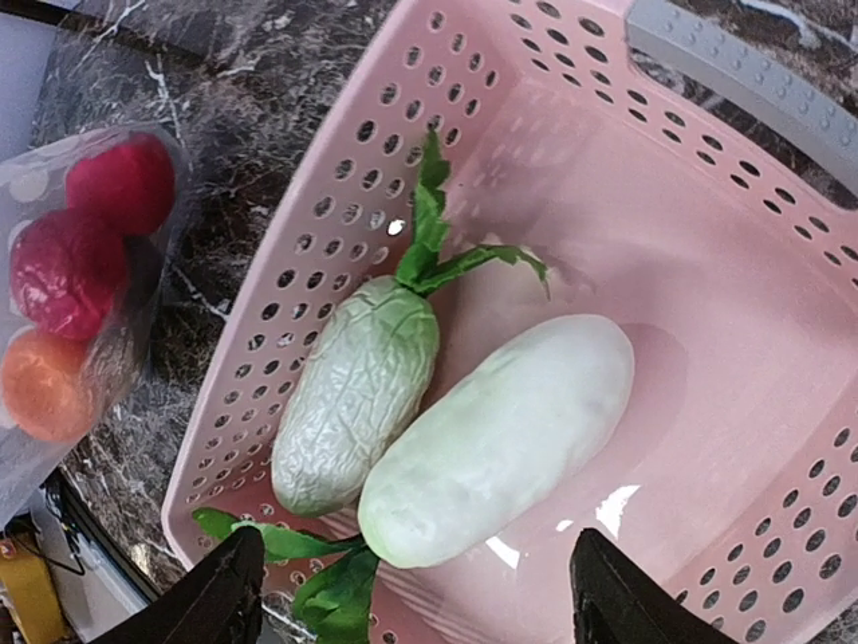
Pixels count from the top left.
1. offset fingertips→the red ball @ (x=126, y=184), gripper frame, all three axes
left: 17.9 cm, up: 6.3 cm and forward: 18.6 cm
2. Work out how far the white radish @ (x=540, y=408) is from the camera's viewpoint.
approximately 13.8 cm
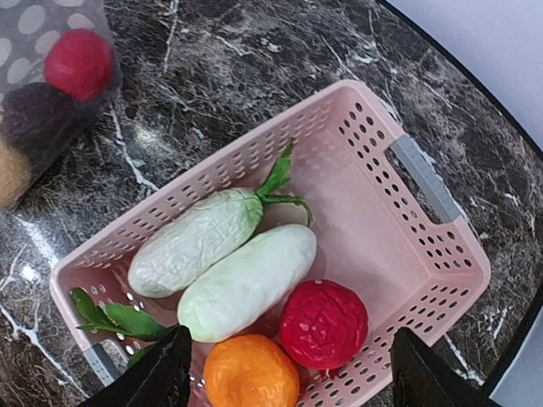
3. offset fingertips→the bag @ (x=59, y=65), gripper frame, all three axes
left: 18.6 cm, up: 8.6 cm and forward: 15.7 cm
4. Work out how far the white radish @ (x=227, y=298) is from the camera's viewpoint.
approximately 22.1 cm
